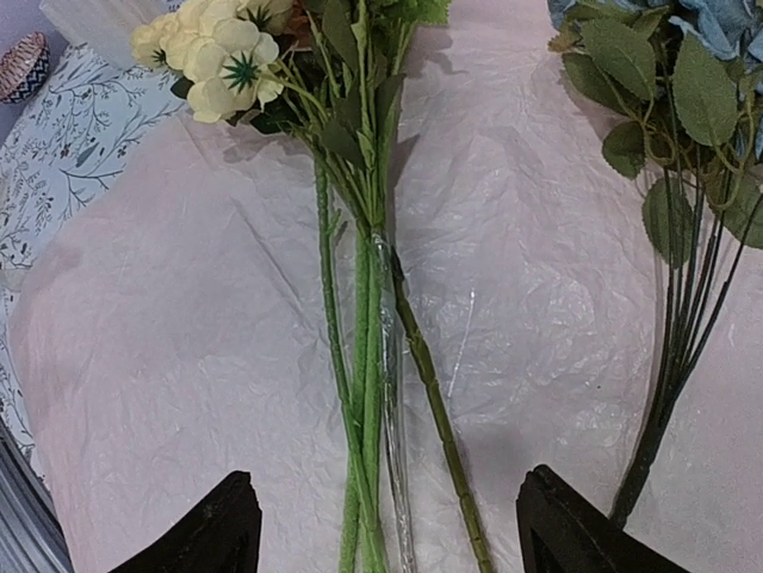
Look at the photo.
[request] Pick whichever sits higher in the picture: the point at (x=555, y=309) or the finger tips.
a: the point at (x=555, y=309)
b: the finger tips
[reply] a
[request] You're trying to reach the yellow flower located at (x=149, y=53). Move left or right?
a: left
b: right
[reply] a
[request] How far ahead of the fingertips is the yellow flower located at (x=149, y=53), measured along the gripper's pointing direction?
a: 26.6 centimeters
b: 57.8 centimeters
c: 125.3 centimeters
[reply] a
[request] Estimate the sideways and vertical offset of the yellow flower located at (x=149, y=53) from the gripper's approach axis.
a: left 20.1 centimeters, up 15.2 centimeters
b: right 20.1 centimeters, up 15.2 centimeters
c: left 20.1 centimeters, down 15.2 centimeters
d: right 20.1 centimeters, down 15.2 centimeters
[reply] a
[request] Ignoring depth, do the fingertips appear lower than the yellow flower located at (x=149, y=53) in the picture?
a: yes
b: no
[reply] a
